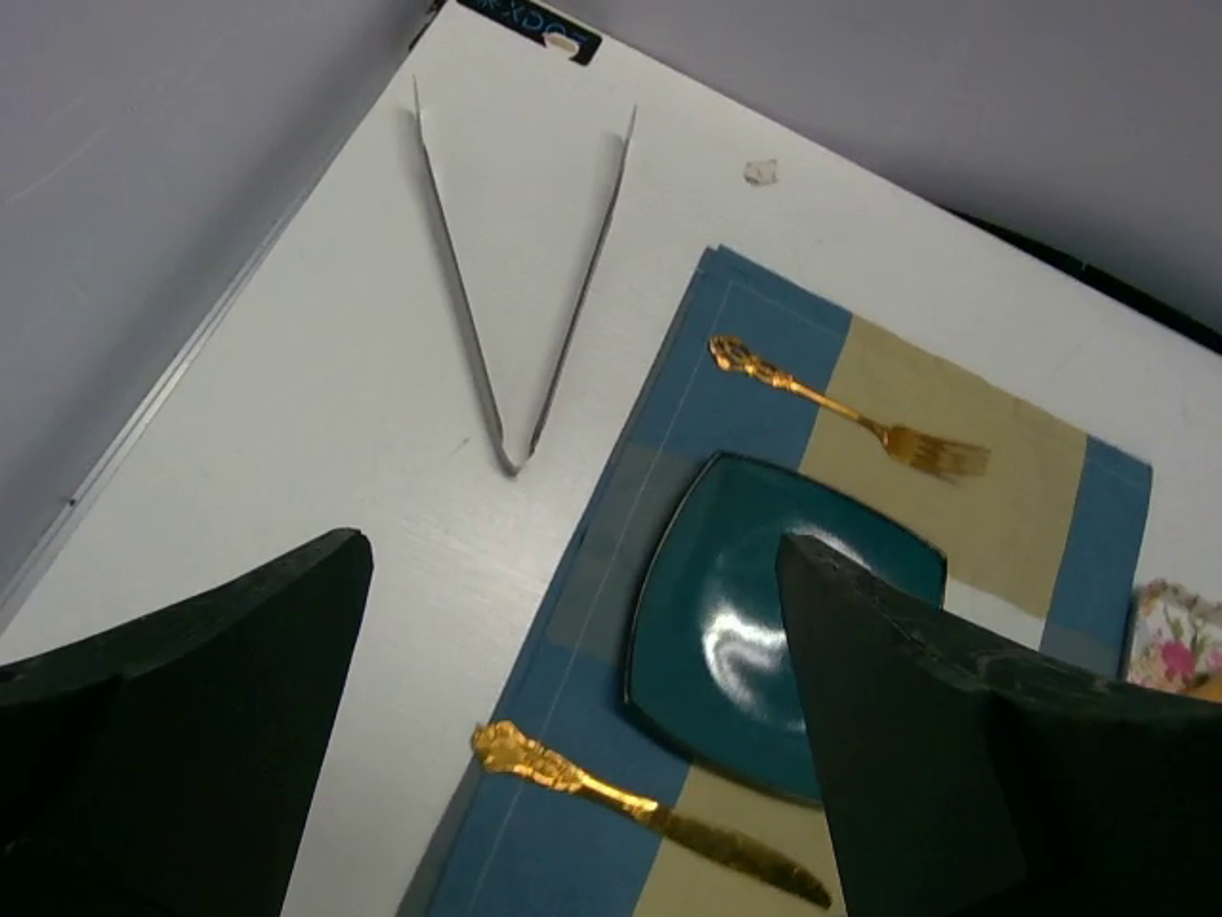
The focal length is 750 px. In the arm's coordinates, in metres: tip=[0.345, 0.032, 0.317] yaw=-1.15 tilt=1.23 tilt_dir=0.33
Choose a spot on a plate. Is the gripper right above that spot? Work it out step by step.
Plate: at (745, 612)
Going straight down, the gripper lands at: (471, 663)
Error right in the picture ≈ 0.159 m
Error up in the picture ≈ 0.031 m
Picture right, in the arm's axes = (cos(yaw), sin(yaw)) = (cos(-1.15), sin(-1.15)) = (0.408, -0.913)
Picture up, in the arm's axes = (-sin(yaw), cos(yaw)) = (0.913, 0.408)
Move = error right * picture right + error up * picture up = 0.159 * (0.408, -0.913) + 0.031 * (0.913, 0.408) = (0.093, -0.133) m
Target = tip + move = (0.345, 0.032) + (0.093, -0.133) = (0.438, -0.101) m
Length of the move = sqrt(0.093^2 + (-0.133)^2) = 0.162 m
Lined up (within 0.02 m)? 0.162 >= 0.02, so no
